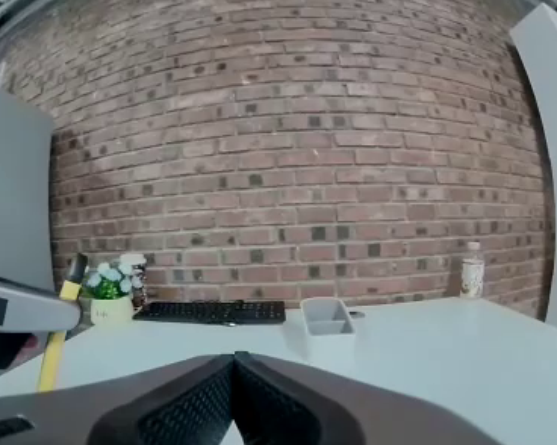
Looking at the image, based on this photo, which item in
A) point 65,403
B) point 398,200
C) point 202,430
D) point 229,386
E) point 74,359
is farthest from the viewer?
point 398,200

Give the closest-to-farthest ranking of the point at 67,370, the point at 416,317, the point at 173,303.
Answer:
the point at 67,370 < the point at 416,317 < the point at 173,303

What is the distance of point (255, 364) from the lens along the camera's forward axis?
9.1 cm

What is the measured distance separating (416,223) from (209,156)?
27.35 inches

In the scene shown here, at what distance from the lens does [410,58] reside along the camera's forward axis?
2.373ft

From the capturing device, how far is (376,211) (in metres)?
0.70

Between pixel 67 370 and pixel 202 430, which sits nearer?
pixel 202 430

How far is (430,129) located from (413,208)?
28.6cm

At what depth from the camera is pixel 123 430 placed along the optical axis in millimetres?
35

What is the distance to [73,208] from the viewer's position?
2.146ft

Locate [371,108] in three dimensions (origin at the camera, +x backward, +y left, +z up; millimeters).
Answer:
(-711, -312, 373)

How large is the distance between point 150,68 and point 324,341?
0.99 meters

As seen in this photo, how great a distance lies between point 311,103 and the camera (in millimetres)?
701

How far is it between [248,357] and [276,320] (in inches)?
19.11

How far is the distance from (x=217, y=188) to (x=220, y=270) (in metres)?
0.26

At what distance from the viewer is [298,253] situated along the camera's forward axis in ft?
2.27

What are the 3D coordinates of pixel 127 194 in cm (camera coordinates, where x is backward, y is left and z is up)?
(-66.7, 50.3, 10.4)

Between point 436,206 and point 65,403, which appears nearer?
point 65,403

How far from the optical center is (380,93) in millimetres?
714

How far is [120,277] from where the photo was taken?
502 mm

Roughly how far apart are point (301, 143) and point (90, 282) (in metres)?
0.73

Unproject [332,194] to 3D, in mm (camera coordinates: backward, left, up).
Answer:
(-699, -164, 85)

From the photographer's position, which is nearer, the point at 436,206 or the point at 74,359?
the point at 74,359
